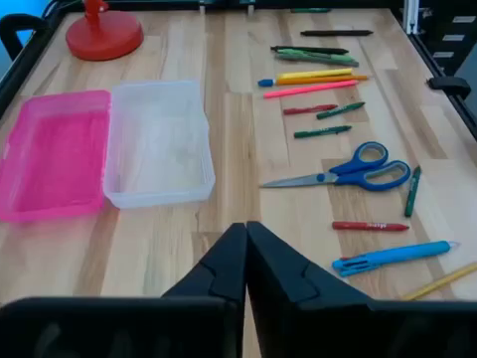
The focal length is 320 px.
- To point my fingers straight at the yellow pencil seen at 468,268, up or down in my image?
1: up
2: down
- 2
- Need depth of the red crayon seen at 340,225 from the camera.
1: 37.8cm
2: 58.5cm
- 1
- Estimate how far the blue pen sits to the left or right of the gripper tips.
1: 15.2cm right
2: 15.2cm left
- 1
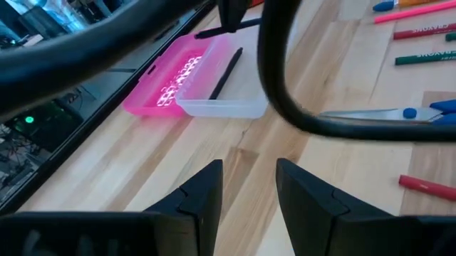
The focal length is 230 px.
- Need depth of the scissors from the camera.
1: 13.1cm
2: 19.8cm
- 2
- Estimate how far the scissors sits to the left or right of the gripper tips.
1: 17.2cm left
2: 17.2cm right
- 2
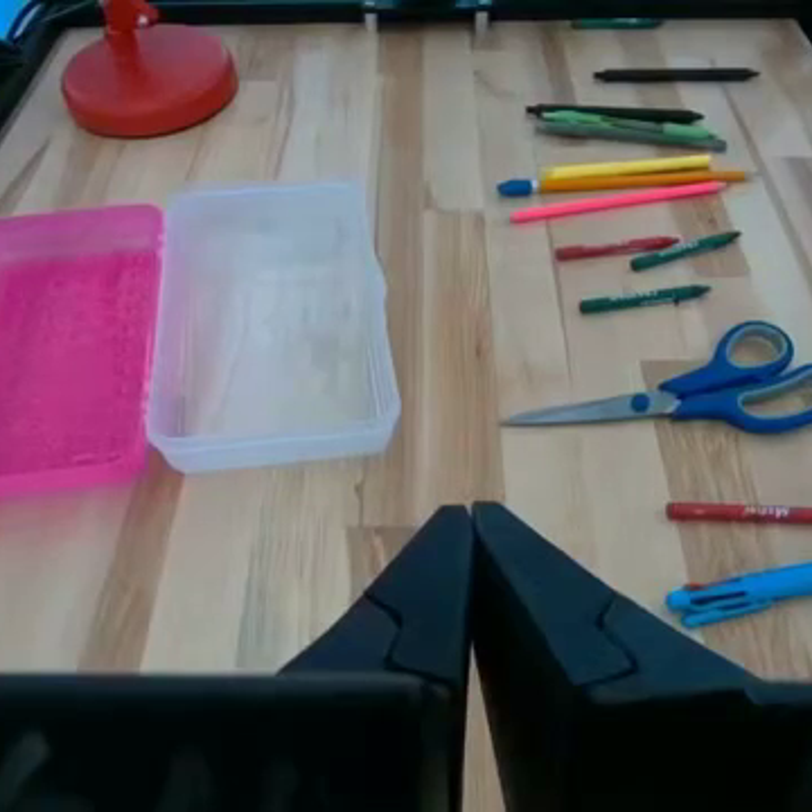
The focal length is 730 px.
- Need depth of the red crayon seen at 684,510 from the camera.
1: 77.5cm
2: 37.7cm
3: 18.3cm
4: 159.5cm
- 2
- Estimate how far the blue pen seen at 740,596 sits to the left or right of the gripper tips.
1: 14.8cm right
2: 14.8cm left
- 1
